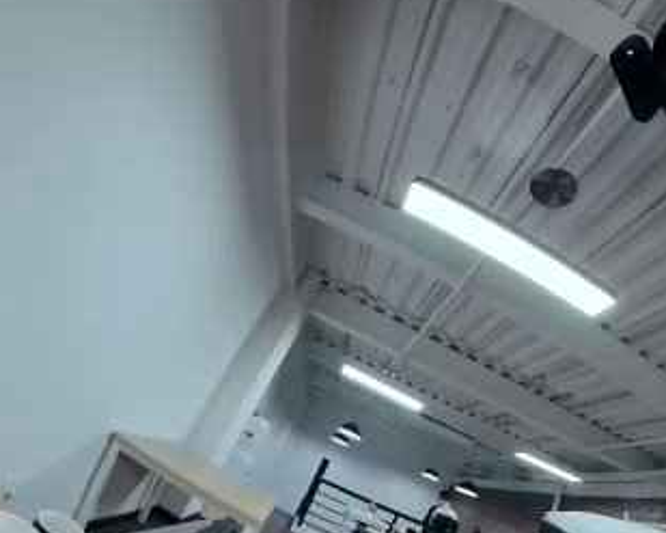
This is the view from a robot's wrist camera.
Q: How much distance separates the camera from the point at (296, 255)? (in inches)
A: About 119.9in
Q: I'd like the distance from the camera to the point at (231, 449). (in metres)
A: About 2.605m
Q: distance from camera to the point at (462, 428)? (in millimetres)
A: About 3737mm
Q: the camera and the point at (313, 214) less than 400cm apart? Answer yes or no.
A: Yes
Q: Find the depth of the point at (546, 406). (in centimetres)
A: About 305.5cm
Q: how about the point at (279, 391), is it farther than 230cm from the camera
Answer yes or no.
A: Yes
